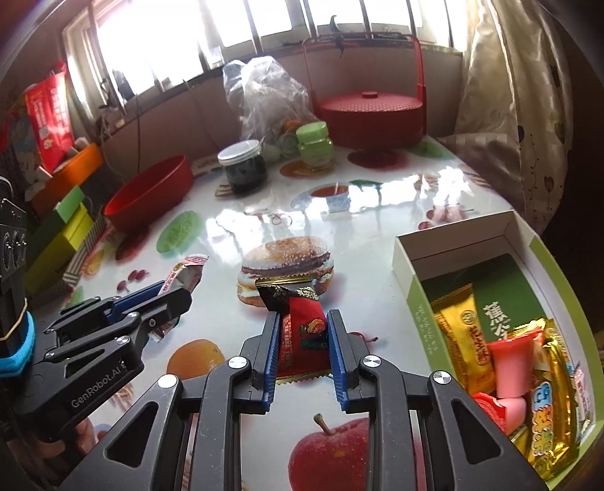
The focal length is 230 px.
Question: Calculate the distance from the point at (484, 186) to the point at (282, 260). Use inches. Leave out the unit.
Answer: 11.6

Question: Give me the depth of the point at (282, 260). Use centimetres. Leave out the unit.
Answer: 22.9

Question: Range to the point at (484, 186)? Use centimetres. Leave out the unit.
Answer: 24.0

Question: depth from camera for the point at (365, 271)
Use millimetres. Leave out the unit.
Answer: 200

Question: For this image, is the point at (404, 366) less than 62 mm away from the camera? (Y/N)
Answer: N

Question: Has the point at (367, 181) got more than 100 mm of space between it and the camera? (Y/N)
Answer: Y

